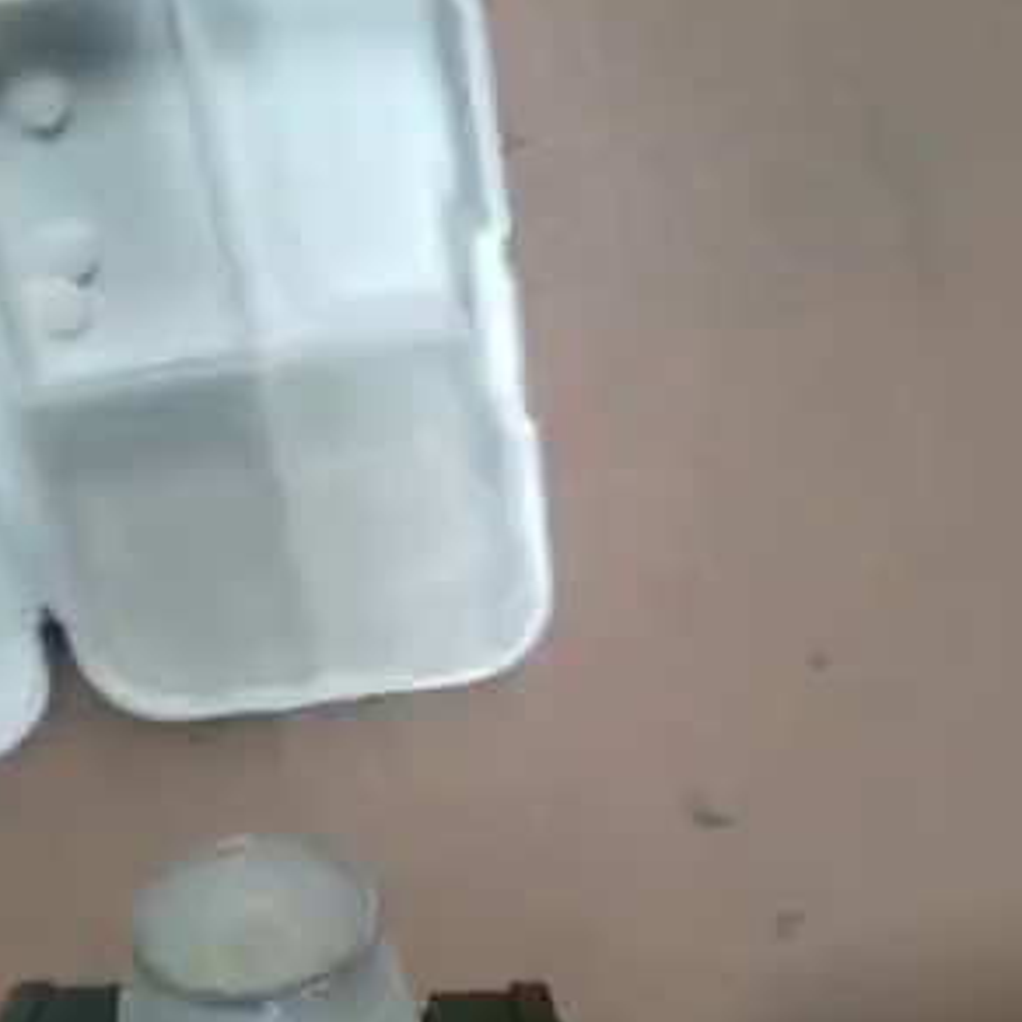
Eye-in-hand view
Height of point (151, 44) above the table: 0.6 in.
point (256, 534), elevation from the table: 0.7 in.
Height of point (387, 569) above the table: 0.8 in.
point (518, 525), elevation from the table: 1.0 in.
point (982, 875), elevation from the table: 0.0 in.
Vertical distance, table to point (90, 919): 0.0 in.
